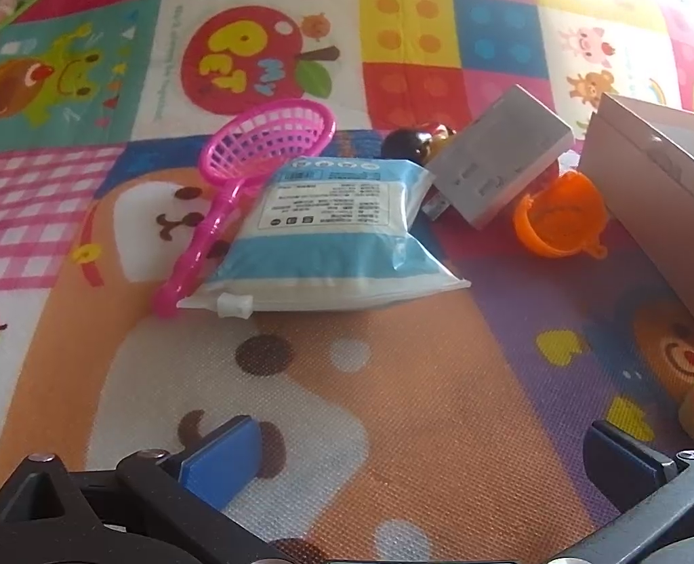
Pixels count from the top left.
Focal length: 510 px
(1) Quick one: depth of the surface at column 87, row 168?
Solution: Depth: 330 mm.
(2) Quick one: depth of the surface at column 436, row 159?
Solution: Depth: 283 mm.
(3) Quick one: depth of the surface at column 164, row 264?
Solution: Depth: 240 mm.
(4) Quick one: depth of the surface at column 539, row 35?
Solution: Depth: 480 mm.
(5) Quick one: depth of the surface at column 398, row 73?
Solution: Depth: 450 mm.
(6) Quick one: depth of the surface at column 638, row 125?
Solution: Depth: 269 mm.
